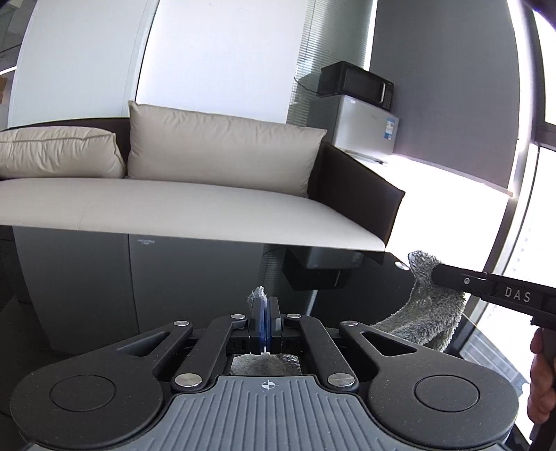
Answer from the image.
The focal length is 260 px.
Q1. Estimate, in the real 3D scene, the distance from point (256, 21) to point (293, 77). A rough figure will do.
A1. about 44 centimetres

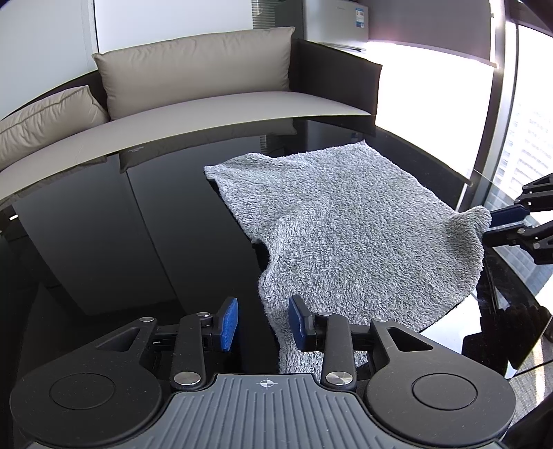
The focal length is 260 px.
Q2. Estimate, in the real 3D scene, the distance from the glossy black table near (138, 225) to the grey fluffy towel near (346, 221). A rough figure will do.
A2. about 22 centimetres

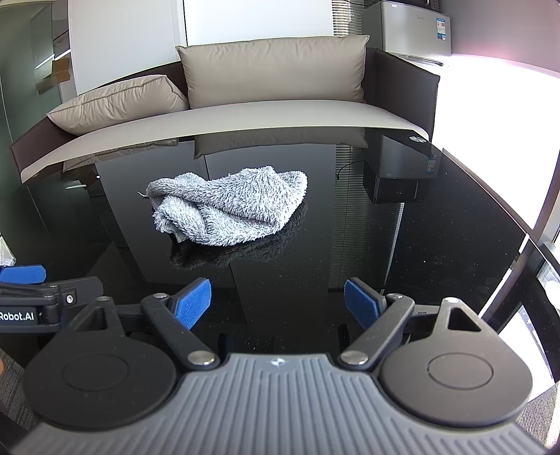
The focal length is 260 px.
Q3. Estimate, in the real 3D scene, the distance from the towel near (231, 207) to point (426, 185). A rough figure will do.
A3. about 26 centimetres

